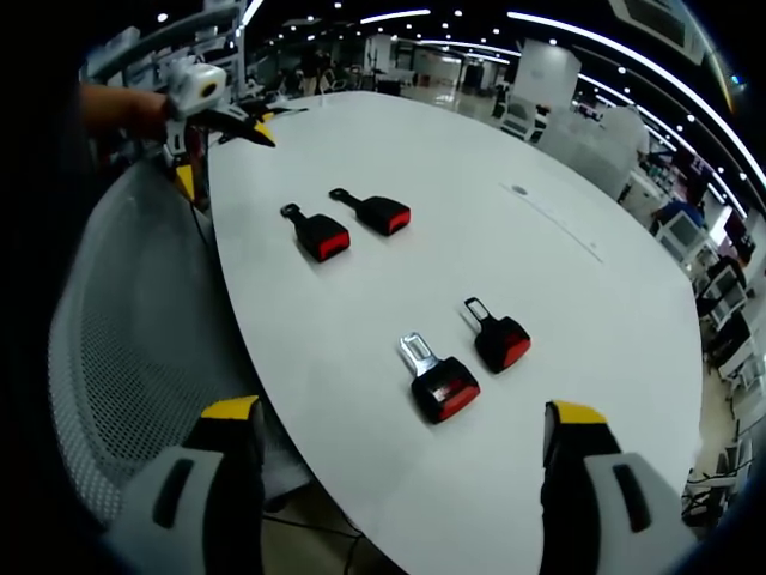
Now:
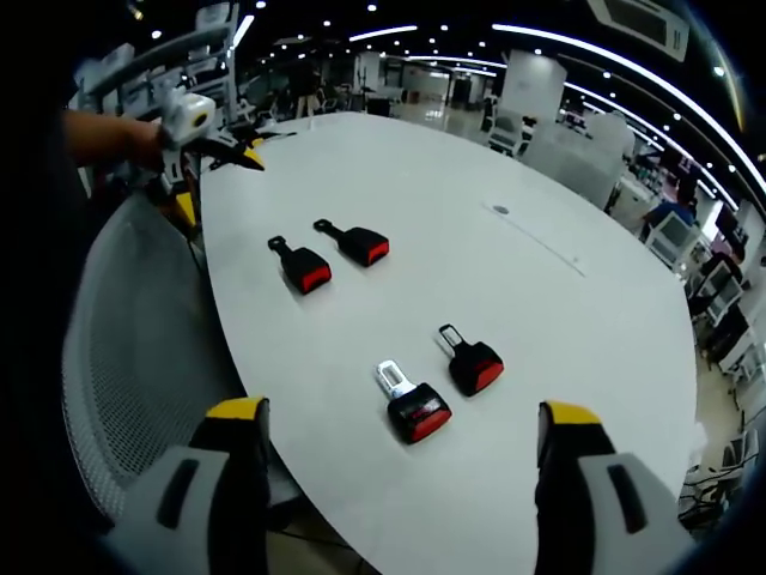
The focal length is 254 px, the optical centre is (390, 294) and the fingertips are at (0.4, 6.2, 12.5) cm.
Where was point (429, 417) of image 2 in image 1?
[457, 394]
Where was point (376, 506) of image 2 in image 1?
[396, 493]
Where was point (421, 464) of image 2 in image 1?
[446, 445]
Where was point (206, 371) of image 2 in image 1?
[213, 342]
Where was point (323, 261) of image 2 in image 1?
[342, 228]
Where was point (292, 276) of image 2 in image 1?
[307, 243]
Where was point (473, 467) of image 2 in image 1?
[499, 449]
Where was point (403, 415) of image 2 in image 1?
[431, 391]
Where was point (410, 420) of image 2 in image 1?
[437, 397]
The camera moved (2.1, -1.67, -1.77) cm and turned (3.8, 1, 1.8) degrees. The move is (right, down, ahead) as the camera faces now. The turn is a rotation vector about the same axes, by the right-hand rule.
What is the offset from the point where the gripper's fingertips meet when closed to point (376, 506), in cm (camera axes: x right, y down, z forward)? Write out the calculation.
Match in image 1: (396, 493)
Lens distortion: too large to triangulate
Depth by eye ≈ 16.9 cm
Right of the camera ≈ -1.3 cm
Down from the camera ≈ 18.9 cm
From the fingertips = (right, down, depth) - fingertips = (-1.3, 18.9, 16.9) - (0.4, 6.2, 12.5) = (-1.7, 12.7, 4.4) cm
Between the fingers? no
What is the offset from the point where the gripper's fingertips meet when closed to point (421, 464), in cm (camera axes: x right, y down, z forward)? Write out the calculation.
Match in image 1: (446, 445)
Lens distortion: too large to triangulate
Depth by eye ≈ 20.0 cm
Right of the camera ≈ 2.9 cm
Down from the camera ≈ 16.0 cm
From the fingertips = (right, down, depth) - fingertips = (2.9, 16.0, 20.0) - (0.4, 6.2, 12.5) = (2.5, 9.8, 7.5) cm
Between the fingers? no
